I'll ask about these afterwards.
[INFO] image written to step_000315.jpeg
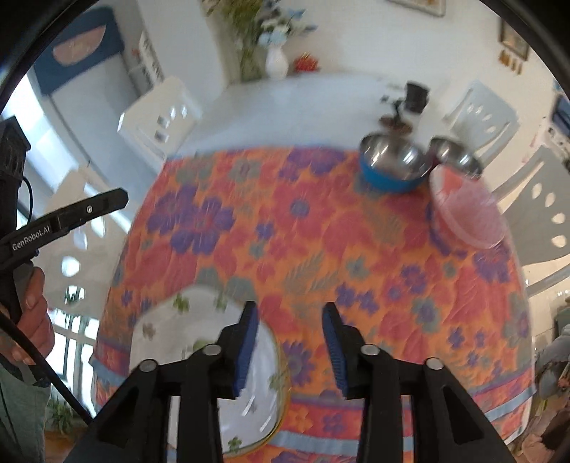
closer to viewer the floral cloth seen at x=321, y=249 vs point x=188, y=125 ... The floral cloth seen at x=321, y=249.
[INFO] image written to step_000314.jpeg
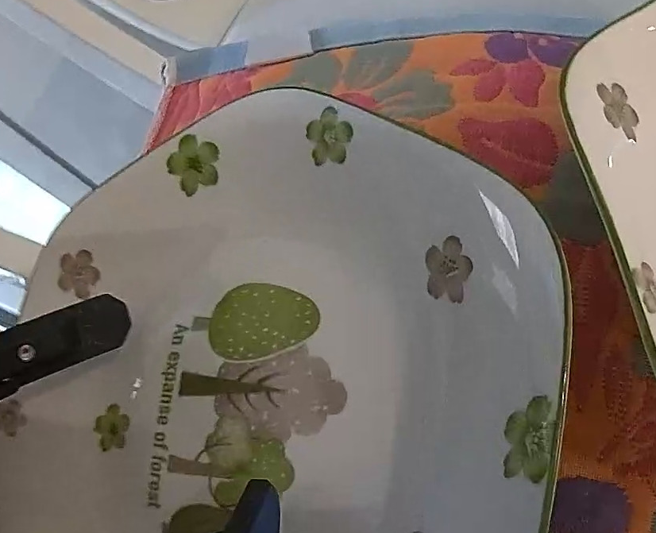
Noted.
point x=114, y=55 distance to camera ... 31 cm.
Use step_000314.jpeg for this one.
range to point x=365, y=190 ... 15 cm.
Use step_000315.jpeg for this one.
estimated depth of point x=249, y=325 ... 10 cm.
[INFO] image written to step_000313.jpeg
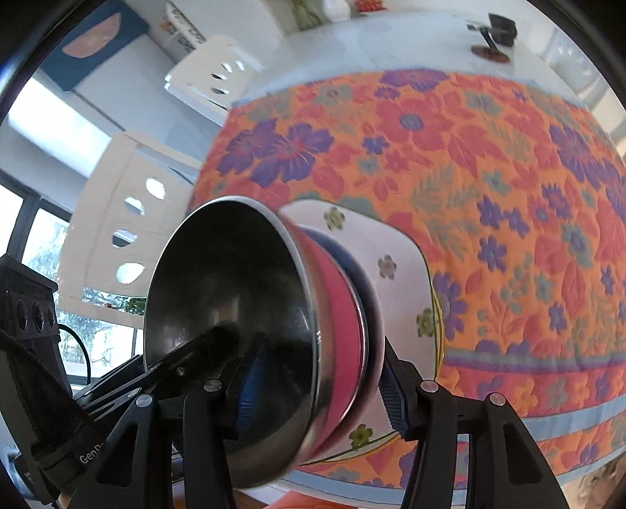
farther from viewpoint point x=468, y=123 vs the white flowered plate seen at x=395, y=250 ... Point x=468, y=123.
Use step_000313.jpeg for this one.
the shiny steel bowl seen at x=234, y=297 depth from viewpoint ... 13 cm.
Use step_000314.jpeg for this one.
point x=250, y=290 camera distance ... 17 cm.
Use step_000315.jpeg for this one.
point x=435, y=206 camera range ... 24 cm.
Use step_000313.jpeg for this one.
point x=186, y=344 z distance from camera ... 11 cm.
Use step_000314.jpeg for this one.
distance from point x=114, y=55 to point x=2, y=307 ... 19 cm.
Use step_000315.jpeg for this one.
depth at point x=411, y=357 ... 20 cm.
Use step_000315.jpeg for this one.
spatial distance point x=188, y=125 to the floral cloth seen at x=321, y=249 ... 66 cm.
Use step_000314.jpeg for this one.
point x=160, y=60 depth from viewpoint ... 33 cm.
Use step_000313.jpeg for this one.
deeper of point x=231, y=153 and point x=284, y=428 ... Point x=231, y=153.
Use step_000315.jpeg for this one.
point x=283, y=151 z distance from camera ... 40 cm.
